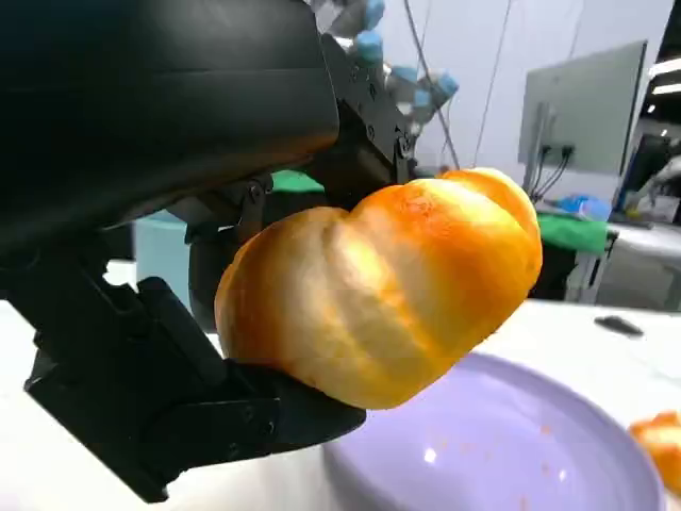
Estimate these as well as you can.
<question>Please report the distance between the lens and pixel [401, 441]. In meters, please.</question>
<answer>Pixel [401, 441] is at a depth of 0.258 meters.</answer>
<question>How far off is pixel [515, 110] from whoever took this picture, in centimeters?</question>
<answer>The camera is separated from pixel [515, 110] by 217.1 centimeters.</answer>
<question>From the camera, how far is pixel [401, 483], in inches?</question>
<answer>From the lens, pixel [401, 483] is about 8.9 inches away.</answer>
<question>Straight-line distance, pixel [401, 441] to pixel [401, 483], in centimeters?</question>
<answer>Between pixel [401, 441] and pixel [401, 483], the distance is 3.3 centimeters.</answer>
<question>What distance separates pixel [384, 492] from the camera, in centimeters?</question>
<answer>From the viewpoint of this photo, pixel [384, 492] is 18.9 centimeters away.</answer>
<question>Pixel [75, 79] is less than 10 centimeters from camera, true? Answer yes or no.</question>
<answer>Yes</answer>
